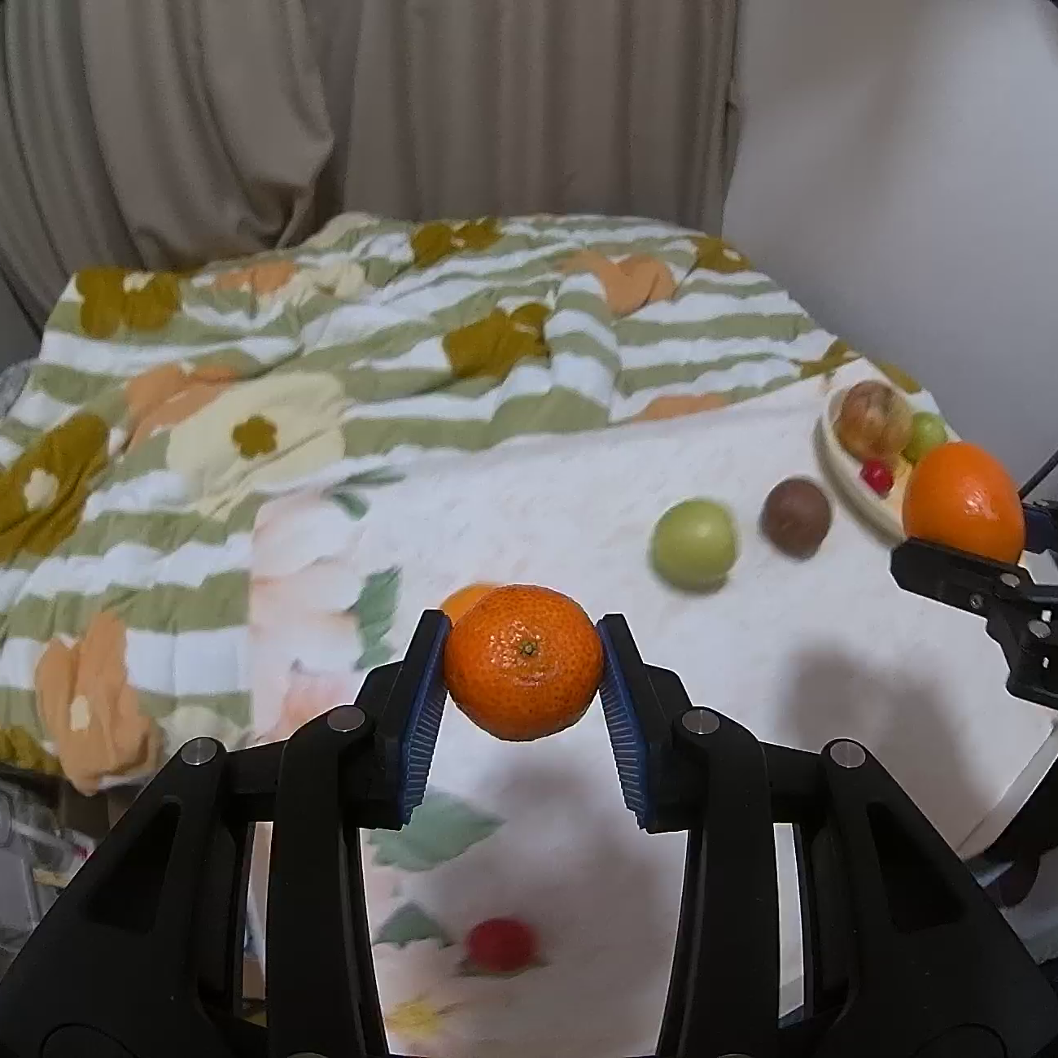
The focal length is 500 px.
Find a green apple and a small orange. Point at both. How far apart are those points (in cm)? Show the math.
Green apple: pixel (692, 545), depth ≈ 28.4 cm
Small orange: pixel (521, 662), depth ≈ 9.3 cm
Difference in the image plane ≈ 10.0 cm
Depth difference = 28.4 − 9.3 = 19.1 cm
Straight-line distance = √(difference in the image plane² + depth difference²) = √(10.0² + 19.1²) = 21.6 cm
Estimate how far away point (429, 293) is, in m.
0.875
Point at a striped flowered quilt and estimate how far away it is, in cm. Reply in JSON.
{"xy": [132, 574], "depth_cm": 49.2}
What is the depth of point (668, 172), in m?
1.261
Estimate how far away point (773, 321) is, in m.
0.863
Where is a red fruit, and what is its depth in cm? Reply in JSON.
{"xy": [878, 475], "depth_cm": 34.3}
